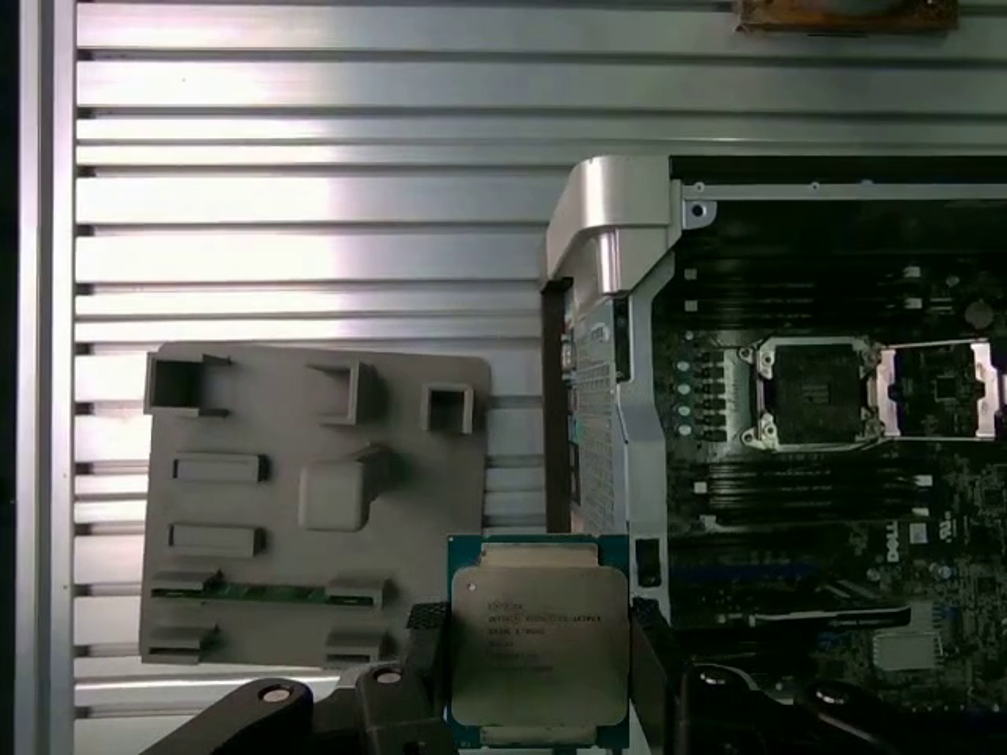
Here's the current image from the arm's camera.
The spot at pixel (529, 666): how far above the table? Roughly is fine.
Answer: 273mm.
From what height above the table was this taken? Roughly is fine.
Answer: 423mm.
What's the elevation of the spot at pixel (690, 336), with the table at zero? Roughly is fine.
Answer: 28mm.
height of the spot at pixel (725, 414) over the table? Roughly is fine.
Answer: 22mm.
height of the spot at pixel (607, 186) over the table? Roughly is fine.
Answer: 170mm.
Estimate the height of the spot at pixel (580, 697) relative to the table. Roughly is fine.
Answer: 274mm.
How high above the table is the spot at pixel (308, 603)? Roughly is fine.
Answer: 27mm.
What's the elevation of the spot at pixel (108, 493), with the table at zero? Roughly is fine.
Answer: 0mm.
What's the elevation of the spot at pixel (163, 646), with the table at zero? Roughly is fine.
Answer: 23mm.
